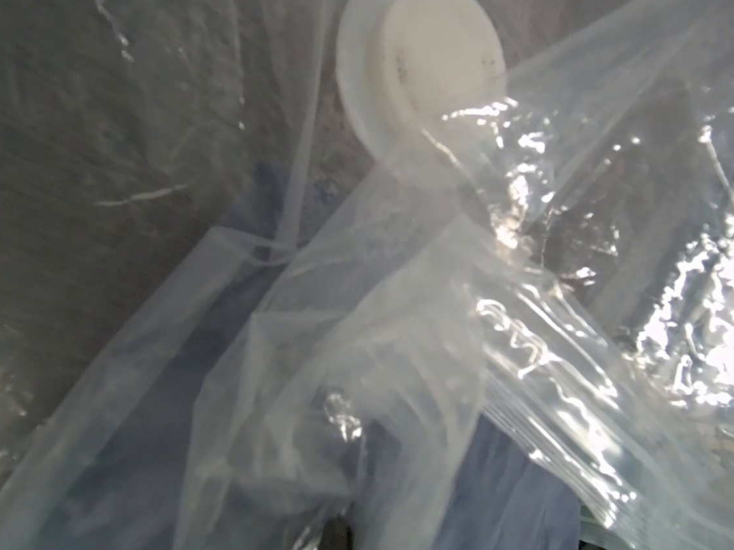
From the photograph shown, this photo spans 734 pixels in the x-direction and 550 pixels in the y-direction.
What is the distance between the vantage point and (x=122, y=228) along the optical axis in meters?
0.109

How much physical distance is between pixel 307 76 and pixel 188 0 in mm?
36

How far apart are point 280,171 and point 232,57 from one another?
0.030 meters

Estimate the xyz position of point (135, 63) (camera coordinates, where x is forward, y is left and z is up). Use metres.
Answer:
(0.104, 0.056, 0.047)

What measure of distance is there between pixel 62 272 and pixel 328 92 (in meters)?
0.090

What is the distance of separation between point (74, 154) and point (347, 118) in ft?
0.256

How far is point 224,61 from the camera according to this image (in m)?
0.117

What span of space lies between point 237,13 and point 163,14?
0.020 m

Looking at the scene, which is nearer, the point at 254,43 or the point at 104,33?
the point at 104,33

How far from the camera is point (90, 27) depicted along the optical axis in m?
0.097

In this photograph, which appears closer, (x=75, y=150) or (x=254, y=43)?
(x=75, y=150)

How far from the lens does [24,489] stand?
0.099 m

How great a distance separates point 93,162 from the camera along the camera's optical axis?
10.2 centimetres

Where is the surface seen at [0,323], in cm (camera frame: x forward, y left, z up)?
(9.6, 8.6, -1.1)

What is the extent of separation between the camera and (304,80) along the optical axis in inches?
5.18

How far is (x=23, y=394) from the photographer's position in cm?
10.1

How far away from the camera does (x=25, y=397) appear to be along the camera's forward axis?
102 millimetres

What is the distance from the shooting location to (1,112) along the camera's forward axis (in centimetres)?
9.0

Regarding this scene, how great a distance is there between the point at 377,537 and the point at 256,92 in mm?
110

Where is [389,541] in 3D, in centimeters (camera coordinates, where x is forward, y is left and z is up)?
(8.3, -0.4, -4.9)
